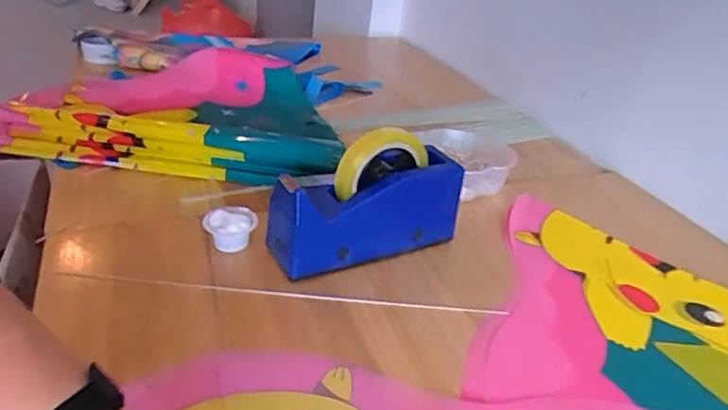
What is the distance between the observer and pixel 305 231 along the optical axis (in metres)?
0.518

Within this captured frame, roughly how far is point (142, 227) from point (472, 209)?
399 mm

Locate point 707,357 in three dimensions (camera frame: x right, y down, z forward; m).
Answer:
(0.319, 0.142, 0.500)

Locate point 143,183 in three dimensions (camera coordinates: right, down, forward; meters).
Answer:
(-0.282, -0.027, 0.688)

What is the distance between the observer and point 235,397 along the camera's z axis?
1.349 ft

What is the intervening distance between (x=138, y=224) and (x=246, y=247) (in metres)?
0.132

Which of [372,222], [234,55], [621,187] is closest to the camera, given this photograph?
[372,222]

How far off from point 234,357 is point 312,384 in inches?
2.68

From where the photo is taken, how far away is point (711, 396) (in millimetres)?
455

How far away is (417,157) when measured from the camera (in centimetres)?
55.7

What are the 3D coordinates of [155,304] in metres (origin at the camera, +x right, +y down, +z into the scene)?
(-0.190, 0.091, 0.490)

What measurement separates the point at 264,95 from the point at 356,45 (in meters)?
0.715

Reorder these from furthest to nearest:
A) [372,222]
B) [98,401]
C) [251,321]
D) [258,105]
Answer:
[258,105], [372,222], [251,321], [98,401]

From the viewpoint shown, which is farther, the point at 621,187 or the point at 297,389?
the point at 621,187

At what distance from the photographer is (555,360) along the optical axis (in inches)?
18.47

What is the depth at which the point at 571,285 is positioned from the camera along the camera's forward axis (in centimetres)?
56.4

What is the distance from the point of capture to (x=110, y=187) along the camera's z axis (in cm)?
67.8

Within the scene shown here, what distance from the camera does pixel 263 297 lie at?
508 mm

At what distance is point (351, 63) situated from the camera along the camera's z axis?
1638mm

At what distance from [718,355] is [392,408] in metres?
0.323

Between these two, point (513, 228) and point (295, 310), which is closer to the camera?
point (295, 310)

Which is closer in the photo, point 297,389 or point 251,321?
point 297,389

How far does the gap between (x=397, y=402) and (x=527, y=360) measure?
0.417 ft
